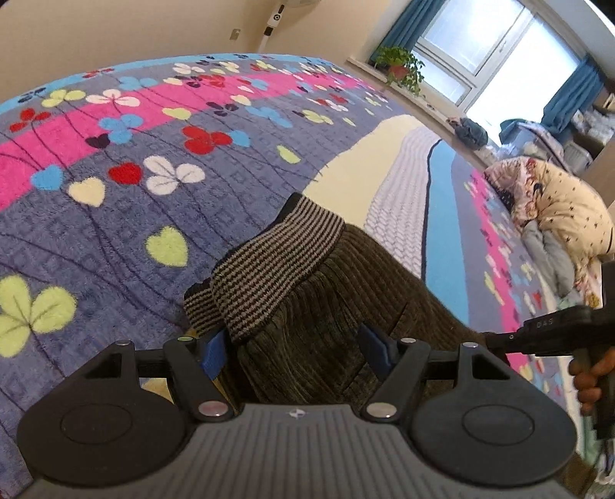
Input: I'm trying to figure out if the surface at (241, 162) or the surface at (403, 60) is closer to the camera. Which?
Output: The surface at (241, 162), it seems.
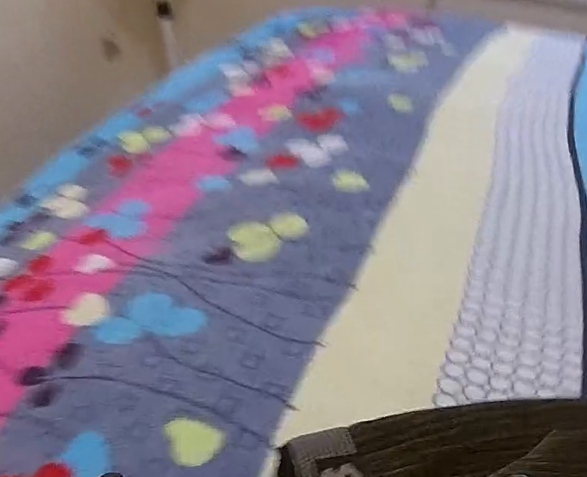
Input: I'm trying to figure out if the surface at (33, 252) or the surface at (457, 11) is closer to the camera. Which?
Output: The surface at (33, 252), it seems.
